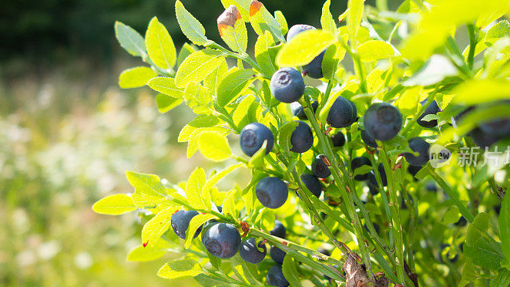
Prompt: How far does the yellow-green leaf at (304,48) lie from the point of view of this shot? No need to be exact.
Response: 4 in from the camera.

